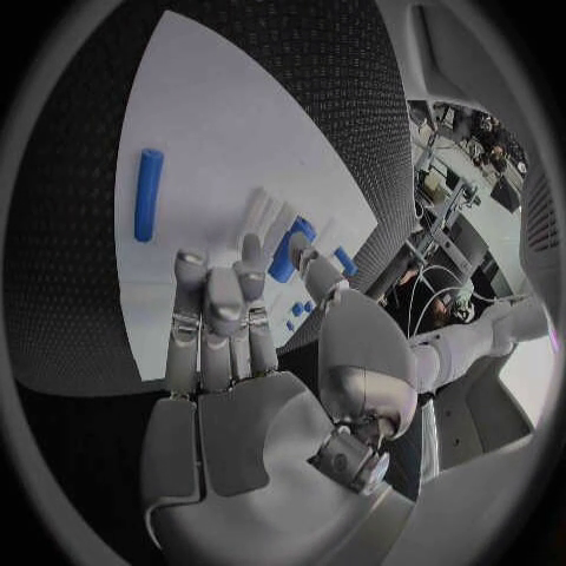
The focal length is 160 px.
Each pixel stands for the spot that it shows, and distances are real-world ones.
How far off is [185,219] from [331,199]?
16.3 cm

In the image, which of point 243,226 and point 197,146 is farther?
point 243,226

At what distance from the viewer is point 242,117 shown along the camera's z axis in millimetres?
87

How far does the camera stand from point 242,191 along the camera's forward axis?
0.407 feet

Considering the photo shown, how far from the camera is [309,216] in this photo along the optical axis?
0.180 metres

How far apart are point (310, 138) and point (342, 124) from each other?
45mm

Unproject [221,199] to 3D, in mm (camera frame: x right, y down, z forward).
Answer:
(-48, -54, 119)

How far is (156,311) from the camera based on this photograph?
14.9 centimetres

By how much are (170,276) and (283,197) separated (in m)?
0.129

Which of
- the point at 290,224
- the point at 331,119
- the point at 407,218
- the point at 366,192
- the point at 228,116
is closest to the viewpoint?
the point at 228,116

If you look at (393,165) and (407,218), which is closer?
(393,165)

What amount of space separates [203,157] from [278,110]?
63mm

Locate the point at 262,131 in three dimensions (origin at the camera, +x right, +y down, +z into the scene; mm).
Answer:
(-12, -92, 99)

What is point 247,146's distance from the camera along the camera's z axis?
10.2cm

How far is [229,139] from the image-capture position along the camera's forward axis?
0.305 ft

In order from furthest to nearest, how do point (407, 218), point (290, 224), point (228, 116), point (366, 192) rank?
1. point (407, 218)
2. point (366, 192)
3. point (290, 224)
4. point (228, 116)

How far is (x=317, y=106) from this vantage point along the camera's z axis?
104mm

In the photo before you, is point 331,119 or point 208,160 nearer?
point 208,160

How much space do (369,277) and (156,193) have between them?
61.2 centimetres

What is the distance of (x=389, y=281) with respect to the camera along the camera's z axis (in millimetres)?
1113

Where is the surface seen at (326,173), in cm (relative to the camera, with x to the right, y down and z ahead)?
(5.1, -9.4, 15.2)

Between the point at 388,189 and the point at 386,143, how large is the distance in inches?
3.65

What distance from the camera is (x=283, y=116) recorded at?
0.320 ft
